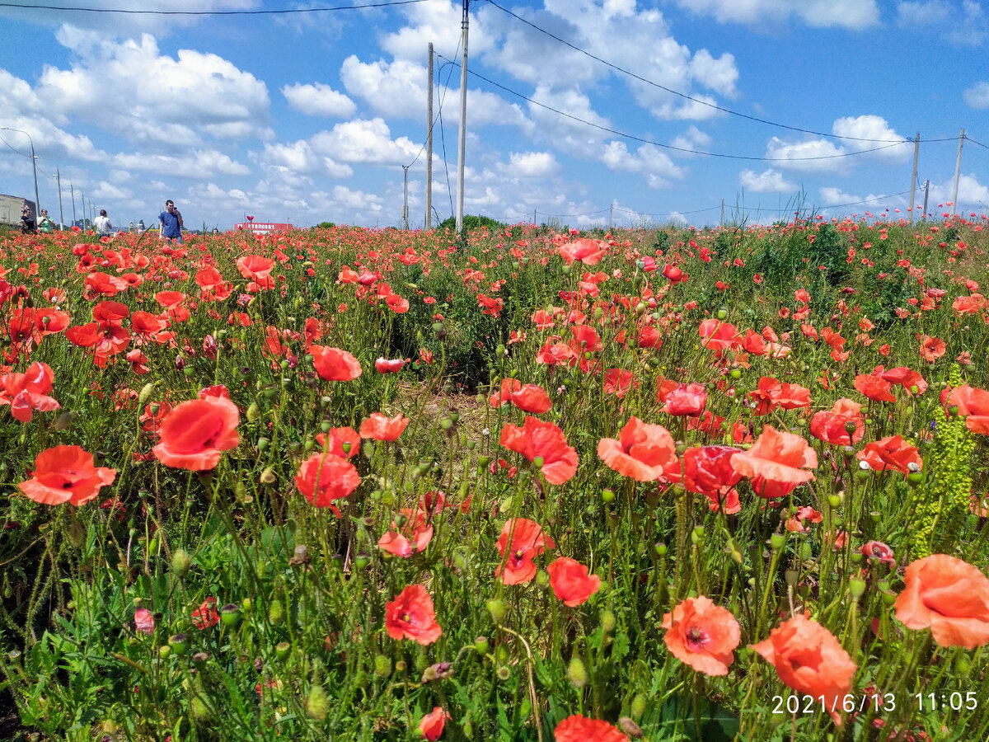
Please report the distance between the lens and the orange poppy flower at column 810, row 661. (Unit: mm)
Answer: Roughly 439 mm from the viewpoint.
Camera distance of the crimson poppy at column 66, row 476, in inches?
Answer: It's 22.0 in away.
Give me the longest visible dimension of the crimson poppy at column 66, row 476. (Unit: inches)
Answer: I make the crimson poppy at column 66, row 476 about 3.1 in.
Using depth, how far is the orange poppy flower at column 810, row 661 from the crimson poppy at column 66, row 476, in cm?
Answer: Close to 55.8 cm.
